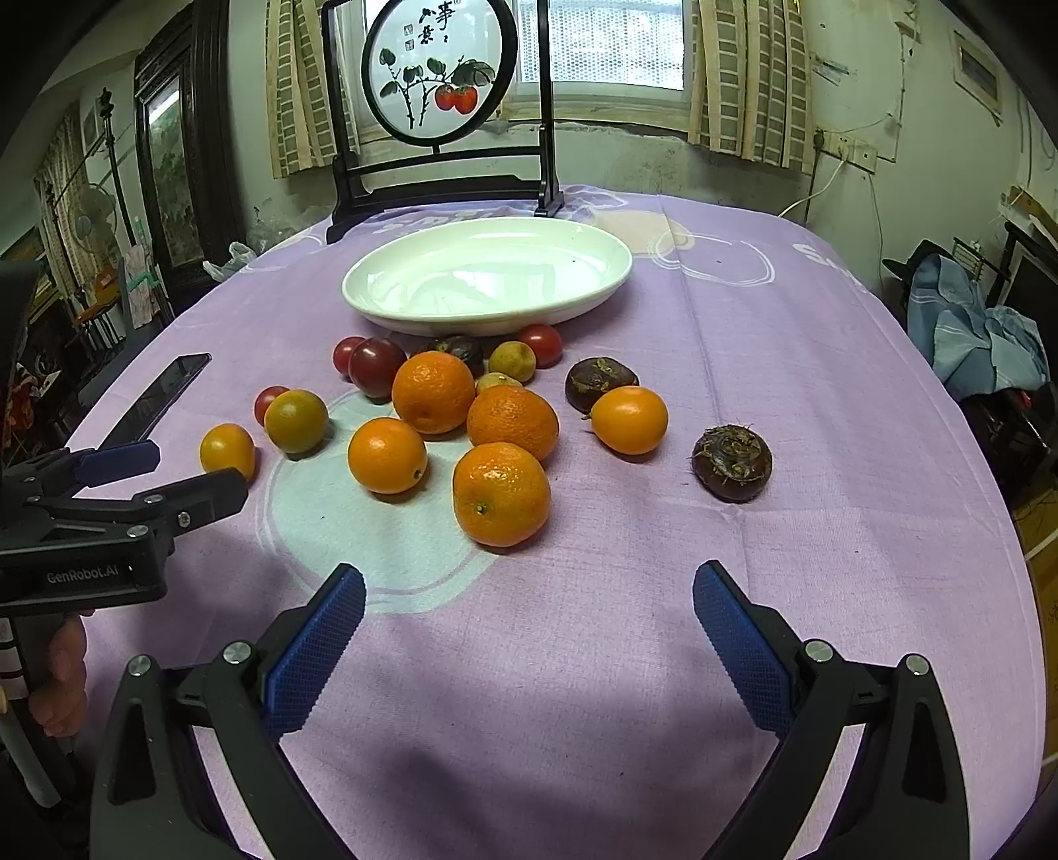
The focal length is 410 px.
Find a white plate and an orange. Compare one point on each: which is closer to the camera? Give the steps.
White plate: pixel (487, 276), depth ≈ 35.8 cm
Orange: pixel (387, 452), depth ≈ 17.9 cm
Comparison: 17.9 < 35.8
Closer to the camera: orange
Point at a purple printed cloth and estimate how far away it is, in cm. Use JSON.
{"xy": [537, 700], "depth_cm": 12.8}
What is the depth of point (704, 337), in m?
0.282
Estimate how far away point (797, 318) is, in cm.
29.9
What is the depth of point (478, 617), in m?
0.153
